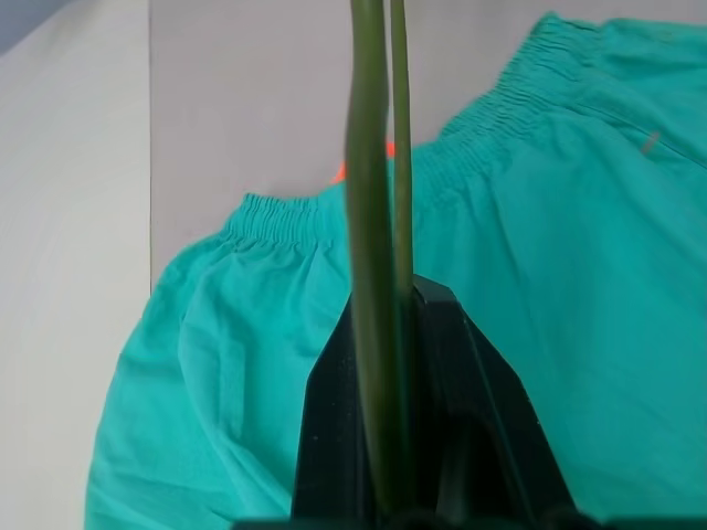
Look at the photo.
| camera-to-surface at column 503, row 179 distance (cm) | 19.8 |
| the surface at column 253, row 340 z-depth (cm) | 22.8 |
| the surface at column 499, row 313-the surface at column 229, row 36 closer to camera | surface at column 499, row 313 |
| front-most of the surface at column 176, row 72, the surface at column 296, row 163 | surface at column 296, row 163 |
